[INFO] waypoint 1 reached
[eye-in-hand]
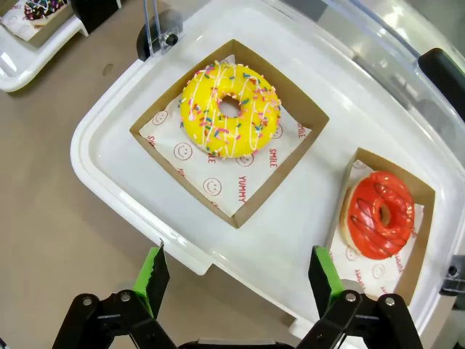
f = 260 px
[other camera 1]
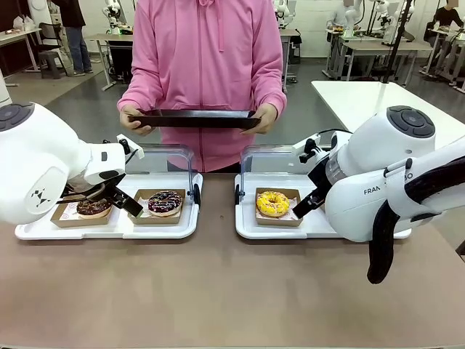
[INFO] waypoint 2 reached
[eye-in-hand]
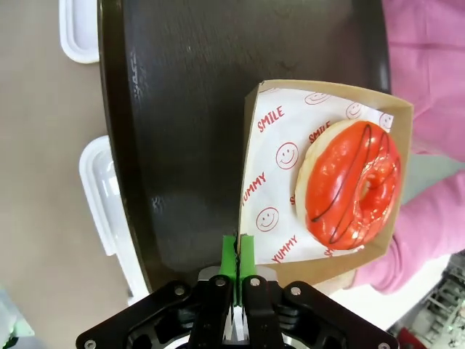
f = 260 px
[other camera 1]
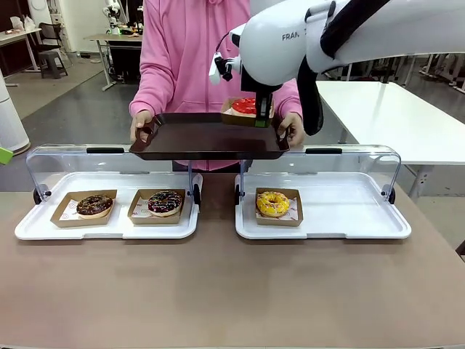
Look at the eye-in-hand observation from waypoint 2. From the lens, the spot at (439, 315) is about 335 centimeters away.
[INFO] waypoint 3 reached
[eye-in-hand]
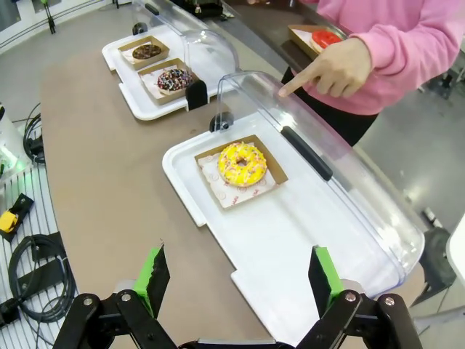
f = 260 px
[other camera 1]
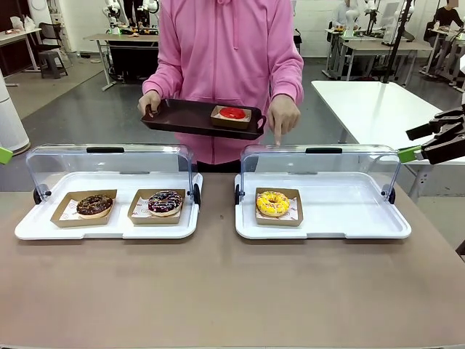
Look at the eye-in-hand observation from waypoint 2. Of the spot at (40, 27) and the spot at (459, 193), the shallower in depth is the spot at (40, 27).
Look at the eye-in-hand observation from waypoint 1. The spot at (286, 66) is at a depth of 28 centimeters.
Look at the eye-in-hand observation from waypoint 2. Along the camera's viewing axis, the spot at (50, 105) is 30 centimeters out.
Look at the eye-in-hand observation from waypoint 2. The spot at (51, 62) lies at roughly 29 centimeters from the camera.
